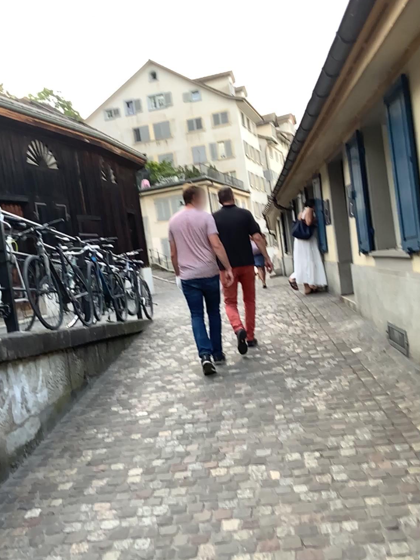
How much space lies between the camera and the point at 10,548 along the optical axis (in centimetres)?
290

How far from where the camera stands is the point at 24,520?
317 cm

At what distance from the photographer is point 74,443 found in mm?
4272

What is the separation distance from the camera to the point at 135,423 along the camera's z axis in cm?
455

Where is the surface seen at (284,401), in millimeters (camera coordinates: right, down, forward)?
(583, 955, 4613)

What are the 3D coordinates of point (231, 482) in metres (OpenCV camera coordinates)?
(0.12, 1.14, 3.32)

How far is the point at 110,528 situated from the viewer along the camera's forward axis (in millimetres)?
2967

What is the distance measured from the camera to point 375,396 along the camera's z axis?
440cm

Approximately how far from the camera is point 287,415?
4292 mm

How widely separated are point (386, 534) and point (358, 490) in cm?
43

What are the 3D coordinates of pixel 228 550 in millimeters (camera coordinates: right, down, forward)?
(85, 1216, 2627)

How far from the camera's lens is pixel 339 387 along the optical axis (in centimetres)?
474

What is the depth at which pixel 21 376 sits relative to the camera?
4.25 metres
